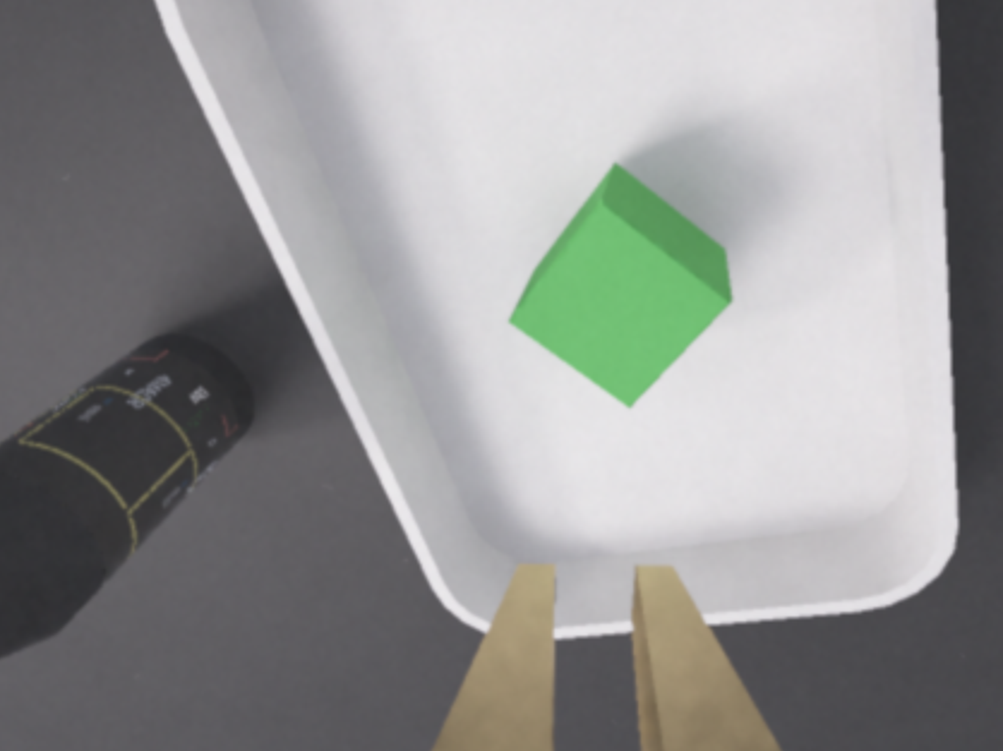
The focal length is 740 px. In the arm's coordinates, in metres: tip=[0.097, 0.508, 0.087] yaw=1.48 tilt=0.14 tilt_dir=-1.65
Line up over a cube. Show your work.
Cube: at (625, 289)
Where the gripper would land: (632, 327)
Gap right in the picture ≈ -0.002 m
Gap up in the picture ≈ 0.012 m
Picture right, in the arm's axes = (cos(yaw), sin(yaw)) = (cos(1.48), sin(1.48)) = (0.091, 0.996)
Picture up, in the arm's axes = (-sin(yaw), cos(yaw)) = (-0.996, 0.091)
Move = gap right · picture right + gap up · picture up = -0.002 · (0.091, 0.996) + 0.012 · (-0.996, 0.091) = (-0.012, -0.001) m
Target = tip + move = (0.097, 0.508) + (-0.012, -0.001) = (0.085, 0.507) m
Distance to move = √((-0.012)² + (-0.001)²) = 0.012 m
Lined up before moving (within 0.02 m)? 0.012 < 0.02, so yes
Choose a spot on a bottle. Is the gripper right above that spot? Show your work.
Bottle: at (20, 538)
Where the gripper would land: (632, 327)
Gap right in the picture ≈ -0.175 m
Gap up in the picture ≈ -0.053 m
Picture right, in the arm's axes = (cos(yaw), sin(yaw)) = (cos(1.48), sin(1.48)) = (0.091, 0.996)
Picture up, in the arm's axes = (-sin(yaw), cos(yaw)) = (-0.996, 0.091)
Move = gap right · picture right + gap up · picture up = -0.175 · (0.091, 0.996) + (-0.053) · (-0.996, 0.091) = (0.037, -0.179) m
Target = tip + move = (0.097, 0.508) + (0.037, -0.179) = (0.134, 0.329) m
Distance to move = √(0.037² + (-0.179)²) = 0.183 m
Lined up (within 0.02 m)? 0.183 ≥ 0.02, so no
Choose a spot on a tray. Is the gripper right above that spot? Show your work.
Tray: at (488, 106)
Where the gripper would land: (632, 327)
Gap right in the picture ≈ -0.055 m
Gap up in the picture ≈ 0.054 m
Picture right, in the arm's axes = (cos(yaw), sin(yaw)) = (cos(1.48), sin(1.48)) = (0.091, 0.996)
Picture up, in the arm's axes = (-sin(yaw), cos(yaw)) = (-0.996, 0.091)
Move = gap right · picture right + gap up · picture up = -0.055 · (0.091, 0.996) + 0.054 · (-0.996, 0.091) = (-0.059, -0.050) m
Target = tip + move = (0.097, 0.508) + (-0.059, -0.050) = (0.038, 0.458) m
Distance to move = √((-0.059)² + (-0.050)²) = 0.077 m
Lined up (within 0.02 m)? 0.077 ≥ 0.02, so no
